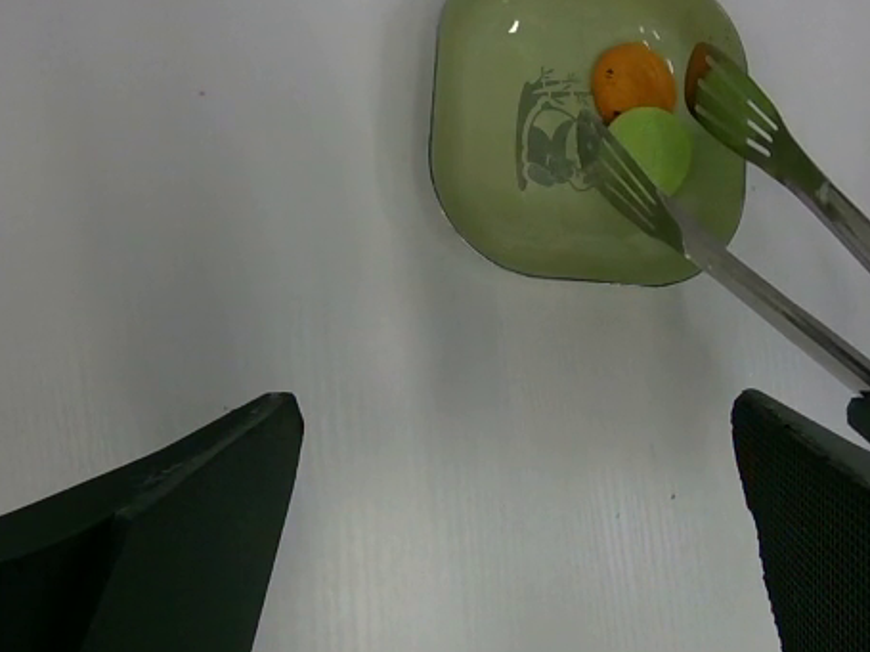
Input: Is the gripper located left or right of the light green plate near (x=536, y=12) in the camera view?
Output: left
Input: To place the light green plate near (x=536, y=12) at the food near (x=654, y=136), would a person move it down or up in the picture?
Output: down
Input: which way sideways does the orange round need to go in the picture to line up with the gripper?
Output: left
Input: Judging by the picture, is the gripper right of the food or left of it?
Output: left
